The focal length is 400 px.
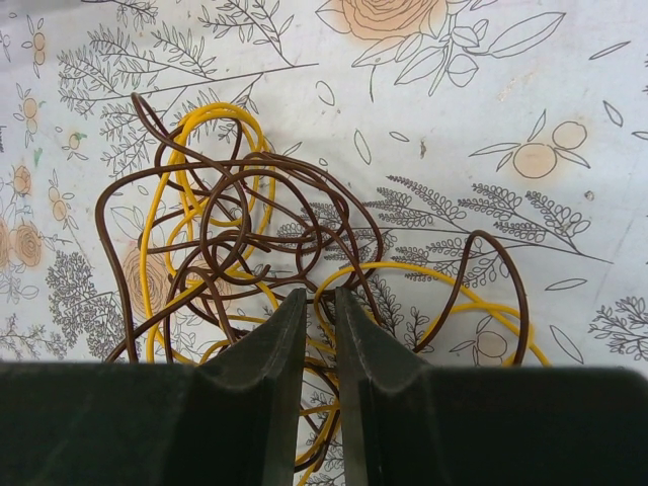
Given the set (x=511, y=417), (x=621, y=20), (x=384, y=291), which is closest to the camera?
(x=511, y=417)

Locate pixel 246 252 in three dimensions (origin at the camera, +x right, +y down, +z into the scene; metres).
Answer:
(-0.033, 0.002, 0.167)

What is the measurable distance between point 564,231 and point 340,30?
10.0 cm

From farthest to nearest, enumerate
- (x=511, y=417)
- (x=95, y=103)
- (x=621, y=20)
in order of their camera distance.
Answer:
(x=95, y=103) → (x=621, y=20) → (x=511, y=417)

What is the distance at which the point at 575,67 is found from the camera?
11.1 cm

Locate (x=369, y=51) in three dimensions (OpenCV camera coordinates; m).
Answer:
(0.015, -0.067, 0.136)

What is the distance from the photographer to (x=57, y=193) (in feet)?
0.74

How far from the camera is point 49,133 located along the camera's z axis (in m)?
0.22

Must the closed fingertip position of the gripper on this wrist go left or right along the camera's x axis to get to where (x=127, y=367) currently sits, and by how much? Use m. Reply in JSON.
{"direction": "left", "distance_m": 0.016}

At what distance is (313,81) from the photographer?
0.15 metres

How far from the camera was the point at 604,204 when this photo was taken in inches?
4.41

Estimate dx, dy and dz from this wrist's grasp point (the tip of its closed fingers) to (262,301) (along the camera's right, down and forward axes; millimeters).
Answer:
(-25, 4, 21)

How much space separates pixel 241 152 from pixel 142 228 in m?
0.07

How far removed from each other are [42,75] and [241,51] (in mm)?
136

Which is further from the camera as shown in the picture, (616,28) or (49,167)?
(49,167)

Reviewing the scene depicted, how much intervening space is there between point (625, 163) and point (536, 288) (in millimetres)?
42

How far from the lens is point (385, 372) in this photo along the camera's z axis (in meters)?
0.07

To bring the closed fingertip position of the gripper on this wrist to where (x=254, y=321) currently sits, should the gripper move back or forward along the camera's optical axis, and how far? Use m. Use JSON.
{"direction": "forward", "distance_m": 0.023}

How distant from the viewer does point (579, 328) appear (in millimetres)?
119

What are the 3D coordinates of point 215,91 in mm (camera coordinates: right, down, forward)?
(-46, -65, 166)

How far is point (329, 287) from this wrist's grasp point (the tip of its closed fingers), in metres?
0.007

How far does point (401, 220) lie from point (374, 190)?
0.01 m

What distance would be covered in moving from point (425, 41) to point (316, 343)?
0.381 feet

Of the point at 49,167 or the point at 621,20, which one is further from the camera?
the point at 49,167

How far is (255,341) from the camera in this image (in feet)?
0.30

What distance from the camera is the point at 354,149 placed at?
143mm

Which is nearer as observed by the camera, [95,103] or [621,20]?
[621,20]
